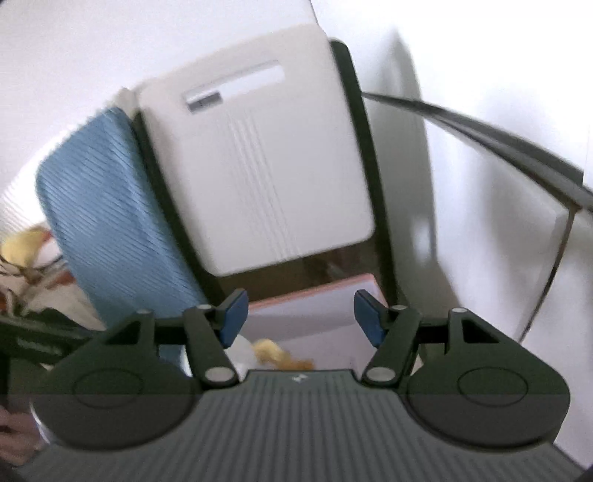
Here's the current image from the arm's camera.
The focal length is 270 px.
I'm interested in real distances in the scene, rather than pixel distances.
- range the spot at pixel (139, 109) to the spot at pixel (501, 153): 45.7 cm.
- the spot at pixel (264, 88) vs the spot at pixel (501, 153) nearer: The spot at pixel (501, 153).
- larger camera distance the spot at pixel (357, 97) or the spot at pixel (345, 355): The spot at pixel (345, 355).
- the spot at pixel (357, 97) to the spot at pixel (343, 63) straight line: 5.0 cm.
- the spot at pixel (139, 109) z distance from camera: 32.2 cm.
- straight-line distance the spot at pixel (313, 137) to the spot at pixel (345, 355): 35.1 cm.
